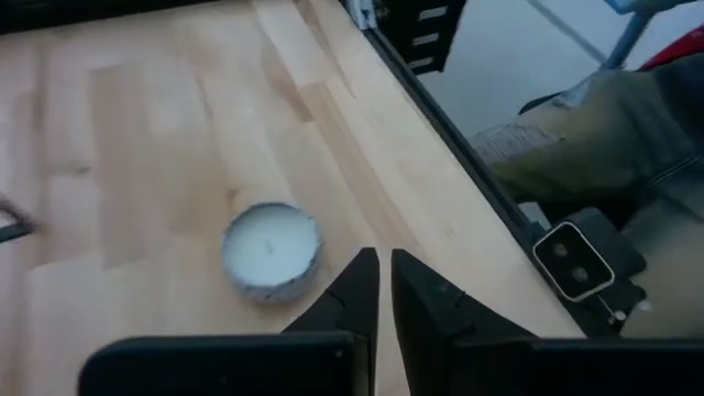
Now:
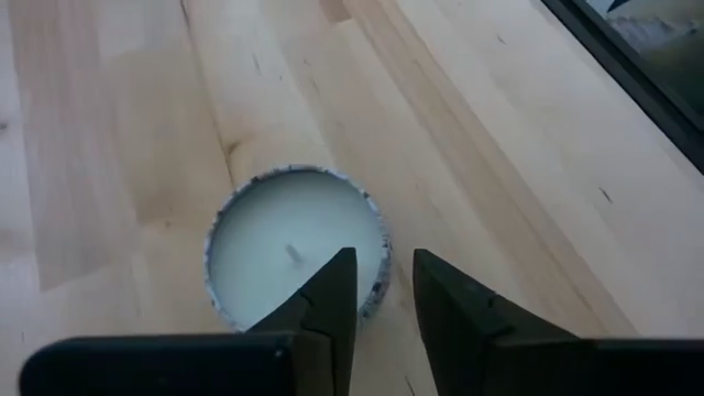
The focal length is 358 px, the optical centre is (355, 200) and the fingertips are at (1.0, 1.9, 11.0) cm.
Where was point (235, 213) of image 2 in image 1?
[240, 224]
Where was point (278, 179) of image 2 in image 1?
[263, 208]
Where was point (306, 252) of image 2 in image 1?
[276, 246]
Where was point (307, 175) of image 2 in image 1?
[278, 207]
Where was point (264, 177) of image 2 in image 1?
[257, 206]
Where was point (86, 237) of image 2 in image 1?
[135, 239]
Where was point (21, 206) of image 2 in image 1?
[91, 220]
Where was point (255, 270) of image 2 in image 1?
[250, 253]
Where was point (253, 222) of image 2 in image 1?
[249, 229]
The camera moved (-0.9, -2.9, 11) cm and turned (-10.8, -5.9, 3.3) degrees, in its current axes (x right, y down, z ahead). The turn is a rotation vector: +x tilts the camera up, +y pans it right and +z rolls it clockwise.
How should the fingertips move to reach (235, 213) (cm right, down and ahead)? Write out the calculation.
In image 1: (240, 224)
Lens distortion: small
Without the rotation = (240, 224) rotated by (10.8, 5.9, -3.3) degrees = (279, 162)
Disparity in y = 162 - 213 = -51 px
Pixels from centre = 162 - 200 = -38 px
Depth = (focal length · move down - pixels from centre · move ahead) / disparity = (358 · (-2.9) - (-38) · 11) / (-51) = (-1038.2 - (-418)) / (-51) = -620.2 / (-51) = 12.2 cm
Right of the camera = (x - centre x) · depth / focal length = (235 - 355) · 12.2 / 358 = -4.1 cm
Down from the camera = (y - centre y) · depth / focal length = (213 - 200) · 12.2 / 358 = 0.4 cm
From the fingertips = (right, down, depth) - fingertips = (-4.1, 0.4, 12.2) - (1.0, 1.9, 11.0) = (-5.1, -1.5, 1.2) cm
Is that point where the fingertips would close? no
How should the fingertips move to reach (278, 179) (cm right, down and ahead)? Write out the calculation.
In image 1: (263, 208)
Lens distortion: small
Without the rotation = (263, 208) rotated by (10.8, 5.9, -3.3) degrees = (299, 145)
Disparity in y = 145 - 179 = -34 px
Pixels from centre = 145 - 200 = -55 px
Depth = (focal length · move down - pixels from centre · move ahead) / disparity = (358 · (-2.9) - (-55) · 11) / (-34) = (-1038.2 - (-605)) / (-34) = -433.2 / (-34) = 12.7 cm
Right of the camera = (x - centre x) · depth / focal length = (278 - 355) · 12.7 / 358 = -2.7 cm
Down from the camera = (y - centre y) · depth / focal length = (179 - 200) · 12.7 / 358 = -0.7 cm
From the fingertips = (right, down, depth) - fingertips = (-2.7, -0.7, 12.7) - (1.0, 1.9, 11.0) = (-3.7, -2.6, 1.7) cm
Is that point where the fingertips would close? no
